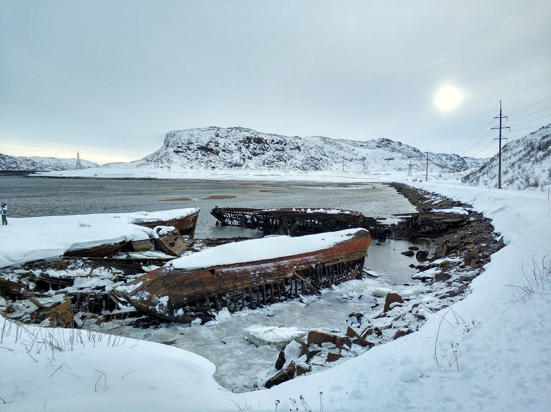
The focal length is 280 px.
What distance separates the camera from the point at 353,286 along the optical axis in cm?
995

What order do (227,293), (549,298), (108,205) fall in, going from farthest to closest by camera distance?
(108,205) → (227,293) → (549,298)

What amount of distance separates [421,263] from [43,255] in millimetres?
14255

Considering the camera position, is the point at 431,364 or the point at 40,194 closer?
the point at 431,364

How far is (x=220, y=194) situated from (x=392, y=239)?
37.2m

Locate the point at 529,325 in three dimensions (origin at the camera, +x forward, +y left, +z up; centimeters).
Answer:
(374, -344, -162)

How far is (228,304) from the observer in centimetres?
757

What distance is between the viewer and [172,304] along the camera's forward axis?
690 centimetres

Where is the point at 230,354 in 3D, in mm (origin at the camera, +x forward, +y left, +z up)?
(5703, 925, -3078)

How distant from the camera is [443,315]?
196 inches

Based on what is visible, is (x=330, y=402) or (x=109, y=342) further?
(x=109, y=342)

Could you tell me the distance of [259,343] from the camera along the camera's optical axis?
602 cm

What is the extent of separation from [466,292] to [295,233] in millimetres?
13717

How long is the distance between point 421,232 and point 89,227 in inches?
730

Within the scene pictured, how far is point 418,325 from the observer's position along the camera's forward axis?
5.46 m

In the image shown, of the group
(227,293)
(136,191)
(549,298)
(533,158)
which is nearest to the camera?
(549,298)

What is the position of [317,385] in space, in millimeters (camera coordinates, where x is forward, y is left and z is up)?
(3520, -530, -2292)

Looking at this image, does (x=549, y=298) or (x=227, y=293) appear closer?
(x=549, y=298)

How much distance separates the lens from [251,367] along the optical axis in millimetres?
5262

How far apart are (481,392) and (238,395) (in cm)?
289

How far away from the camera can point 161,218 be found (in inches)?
612

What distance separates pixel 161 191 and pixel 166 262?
51501 mm

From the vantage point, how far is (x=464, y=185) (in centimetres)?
4959
